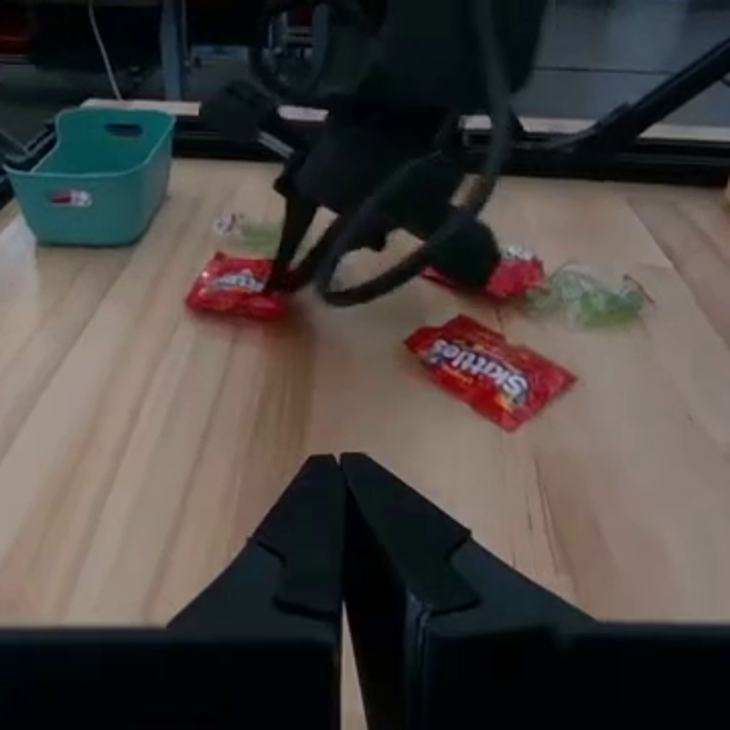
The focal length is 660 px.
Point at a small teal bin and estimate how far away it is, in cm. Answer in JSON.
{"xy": [90, 193], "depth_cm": 45.5}
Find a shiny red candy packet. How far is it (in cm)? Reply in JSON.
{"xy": [491, 372], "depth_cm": 35.5}
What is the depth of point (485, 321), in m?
0.414
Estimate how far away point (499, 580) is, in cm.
6.4
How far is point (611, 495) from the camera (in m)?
0.299
